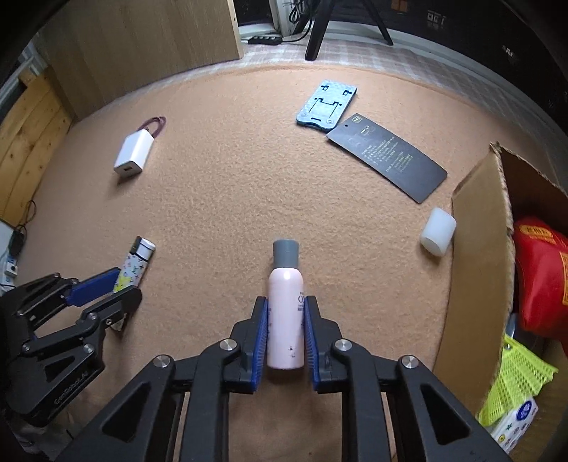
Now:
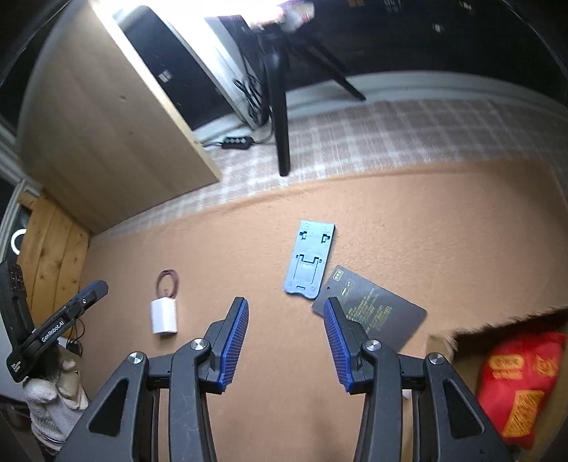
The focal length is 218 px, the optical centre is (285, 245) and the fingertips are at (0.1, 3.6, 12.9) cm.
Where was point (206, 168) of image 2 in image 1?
[233, 42]
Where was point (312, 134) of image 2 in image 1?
[340, 47]
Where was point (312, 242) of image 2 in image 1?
[333, 93]
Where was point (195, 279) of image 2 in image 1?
[187, 119]
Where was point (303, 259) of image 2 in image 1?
[322, 101]
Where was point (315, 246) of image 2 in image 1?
[335, 95]
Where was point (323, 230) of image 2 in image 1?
[346, 88]
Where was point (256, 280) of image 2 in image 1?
[262, 114]
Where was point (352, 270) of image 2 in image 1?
[372, 120]
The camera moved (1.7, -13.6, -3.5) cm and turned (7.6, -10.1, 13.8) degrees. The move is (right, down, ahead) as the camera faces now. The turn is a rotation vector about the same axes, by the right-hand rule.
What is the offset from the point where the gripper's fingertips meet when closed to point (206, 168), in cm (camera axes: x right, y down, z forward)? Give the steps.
Same point in image 1: (233, 42)
Lens distortion: too large to triangulate
Estimated depth ≈ 30.8 cm
Right of the camera ≈ -12.3 cm
Down from the camera ≈ -12.0 cm
Offset = (right, down, depth) − fingertips = (-12.3, -12.0, 30.8) − (0.1, 3.6, 12.9) = (-12.4, -15.6, 17.9) cm
Between the fingers? no
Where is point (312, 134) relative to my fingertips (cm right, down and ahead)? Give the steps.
Same point in image 1: (340, 47)
Lens distortion: too large to triangulate
Estimated depth ≈ 29.3 cm
Right of the camera ≈ 3.9 cm
Down from the camera ≈ -16.4 cm
Offset = (right, down, depth) − fingertips = (3.9, -16.4, 29.3) − (0.1, 3.6, 12.9) = (3.8, -20.0, 16.4) cm
Between the fingers? no
